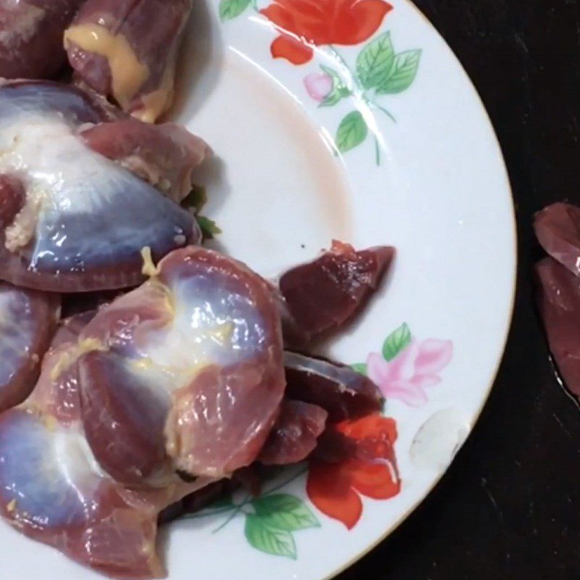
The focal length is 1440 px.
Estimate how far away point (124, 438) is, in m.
0.34
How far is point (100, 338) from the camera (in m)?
0.36
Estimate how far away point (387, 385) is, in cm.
38.1
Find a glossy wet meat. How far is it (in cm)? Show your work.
Position in the image: (182, 370)
Opposite edges: (125, 481), (238, 264)
Span in pixels = √((238 - 125)² + (481 - 264)²) = 245 px
True span ≈ 6.0 cm
Depth = focal length · true span / span in pixels = 1440 · 6.0 / 245 = 35.3 cm
